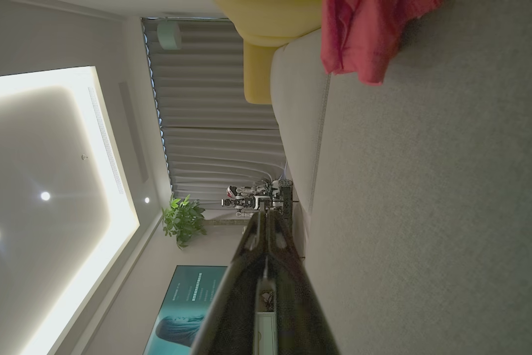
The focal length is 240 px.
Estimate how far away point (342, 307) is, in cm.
32.7
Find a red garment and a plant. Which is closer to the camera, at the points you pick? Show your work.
Red garment: at (362, 22), depth: about 16.2 cm
Plant: at (182, 218), depth: about 394.2 cm
Depths: 16.2 < 394.2
Closer to the camera: red garment
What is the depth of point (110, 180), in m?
3.269
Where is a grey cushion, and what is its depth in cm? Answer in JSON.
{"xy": [443, 243], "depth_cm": 16.1}
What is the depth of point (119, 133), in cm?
344.7
